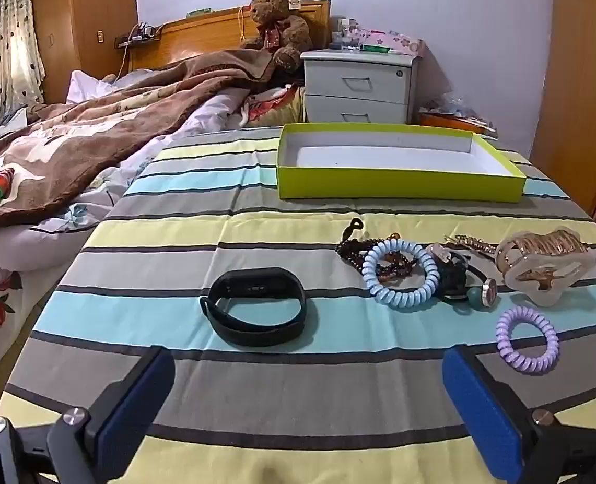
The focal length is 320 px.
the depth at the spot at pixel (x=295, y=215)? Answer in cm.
about 29.0 cm

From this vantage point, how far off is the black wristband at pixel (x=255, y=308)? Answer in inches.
about 8.1 in

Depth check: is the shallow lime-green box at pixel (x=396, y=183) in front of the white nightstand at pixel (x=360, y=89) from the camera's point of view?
yes

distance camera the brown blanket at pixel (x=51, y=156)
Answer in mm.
about 659 mm

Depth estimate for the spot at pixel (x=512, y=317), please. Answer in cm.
about 17.9 cm

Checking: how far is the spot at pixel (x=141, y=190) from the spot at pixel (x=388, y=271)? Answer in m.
about 0.299 m

